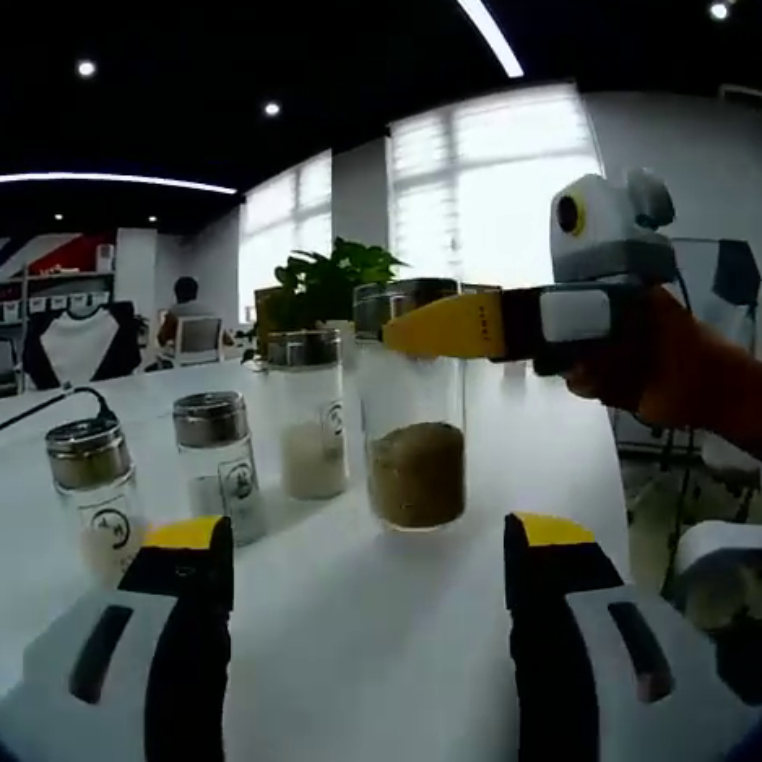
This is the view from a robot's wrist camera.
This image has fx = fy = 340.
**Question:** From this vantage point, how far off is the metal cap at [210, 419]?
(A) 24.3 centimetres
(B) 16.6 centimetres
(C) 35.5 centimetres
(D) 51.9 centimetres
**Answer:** B

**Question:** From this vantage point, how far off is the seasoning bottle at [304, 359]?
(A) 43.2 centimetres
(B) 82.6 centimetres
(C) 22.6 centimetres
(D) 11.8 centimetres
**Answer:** C

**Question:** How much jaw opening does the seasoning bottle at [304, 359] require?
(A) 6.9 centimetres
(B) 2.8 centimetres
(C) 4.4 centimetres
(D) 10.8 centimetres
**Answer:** C

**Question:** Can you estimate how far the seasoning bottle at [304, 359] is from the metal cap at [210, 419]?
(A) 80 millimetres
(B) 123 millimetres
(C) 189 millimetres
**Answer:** A

